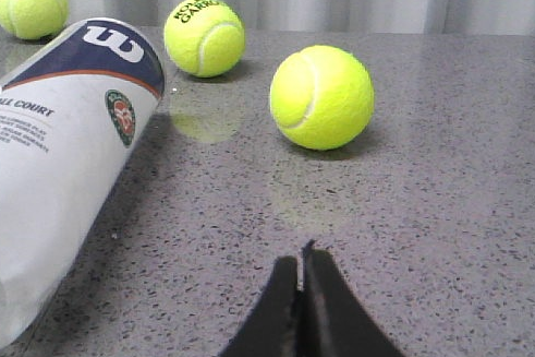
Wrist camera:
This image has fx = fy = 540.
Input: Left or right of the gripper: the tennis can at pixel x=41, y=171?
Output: Left.
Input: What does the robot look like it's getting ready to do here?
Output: It seems to be getting ready to pick up tennis balls.
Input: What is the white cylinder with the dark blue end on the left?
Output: A tennis ball can
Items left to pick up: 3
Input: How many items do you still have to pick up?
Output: I still have 3 items to pick up.
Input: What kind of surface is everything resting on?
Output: A grey speckled surface
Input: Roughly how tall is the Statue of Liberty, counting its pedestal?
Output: It is about 93 metres tall from the ground to the tip of the torch.
